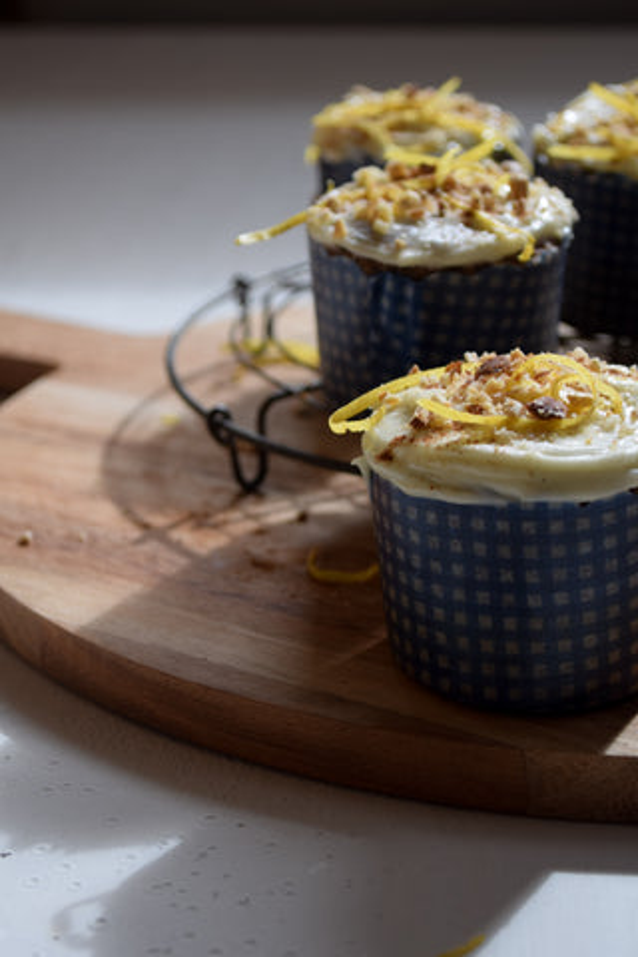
the frosted cupcake at (431, 268) physical width (inches) ... 2.6
lens-to-checkered pattern paper cup at (427, 316) distance (inches) ... 22.5
length (the checkered pattern paper cup at (427, 316)) (inches) ... 2.3
